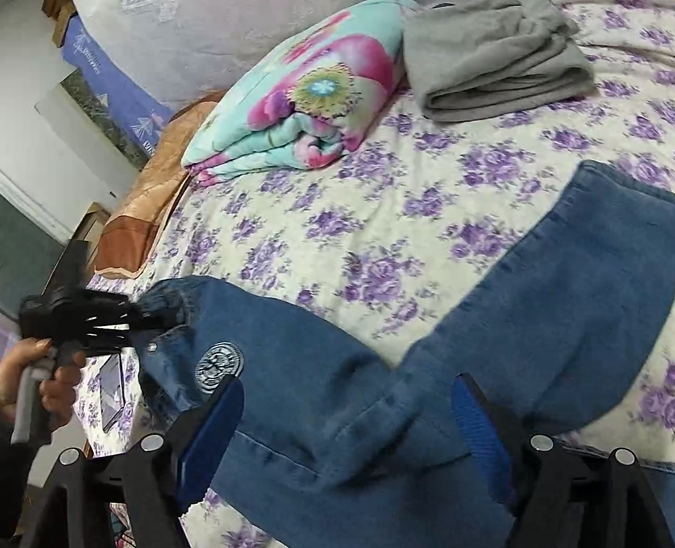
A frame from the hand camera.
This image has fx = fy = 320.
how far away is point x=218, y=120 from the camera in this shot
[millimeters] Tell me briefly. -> Around 520 mm.
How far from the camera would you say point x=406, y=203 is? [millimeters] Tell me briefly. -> That's 314 mm.
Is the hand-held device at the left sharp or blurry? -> Somewhat blurry
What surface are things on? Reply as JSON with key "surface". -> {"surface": "bed"}
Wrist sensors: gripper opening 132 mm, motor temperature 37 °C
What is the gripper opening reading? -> 132 mm
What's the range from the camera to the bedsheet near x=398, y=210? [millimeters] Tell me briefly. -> Estimated at 314 mm.
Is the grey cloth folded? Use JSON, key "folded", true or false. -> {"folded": true}
